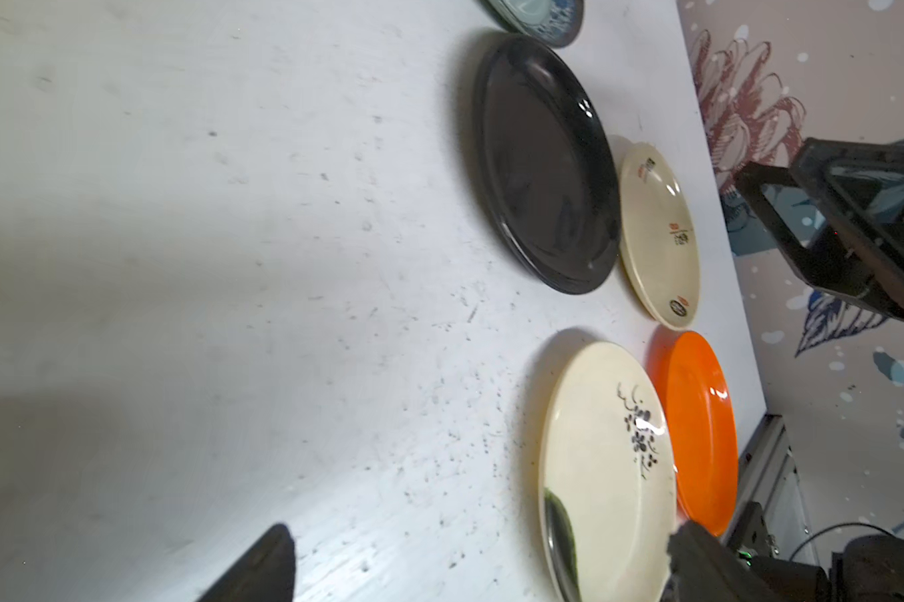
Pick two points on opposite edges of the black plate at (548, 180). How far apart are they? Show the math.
Real size: about 14.5 cm
Edge pixels: (518, 35), (573, 293)
Size in the image = sqrt((573 - 518)^2 + (293 - 35)^2) = 264 px
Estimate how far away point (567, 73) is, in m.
0.304
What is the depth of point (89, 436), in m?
0.114
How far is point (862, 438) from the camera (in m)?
0.578
